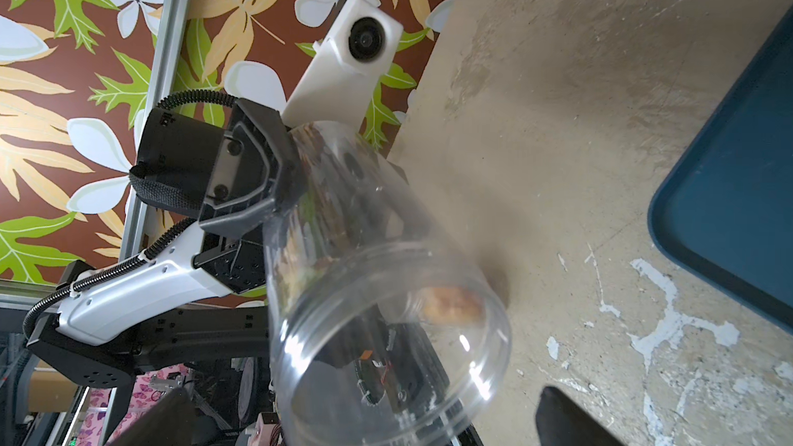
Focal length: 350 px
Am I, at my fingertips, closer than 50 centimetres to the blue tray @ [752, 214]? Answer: Yes
